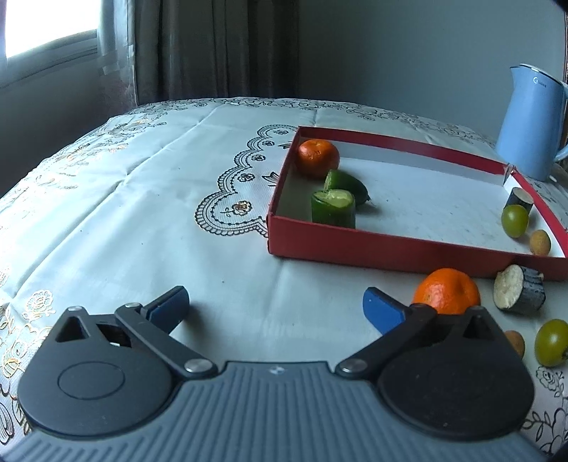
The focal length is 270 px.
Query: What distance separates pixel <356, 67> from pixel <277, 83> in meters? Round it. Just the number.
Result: 0.38
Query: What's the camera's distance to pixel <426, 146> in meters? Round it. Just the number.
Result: 0.29
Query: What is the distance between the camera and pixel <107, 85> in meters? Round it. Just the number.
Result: 0.61
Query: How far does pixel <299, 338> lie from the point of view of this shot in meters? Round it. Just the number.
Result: 0.13
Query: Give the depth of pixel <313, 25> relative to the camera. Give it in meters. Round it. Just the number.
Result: 0.98
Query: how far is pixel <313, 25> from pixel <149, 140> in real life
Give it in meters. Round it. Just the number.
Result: 1.08
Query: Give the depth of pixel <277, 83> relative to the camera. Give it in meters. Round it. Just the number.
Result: 1.14
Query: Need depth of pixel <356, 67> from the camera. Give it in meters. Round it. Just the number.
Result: 1.01
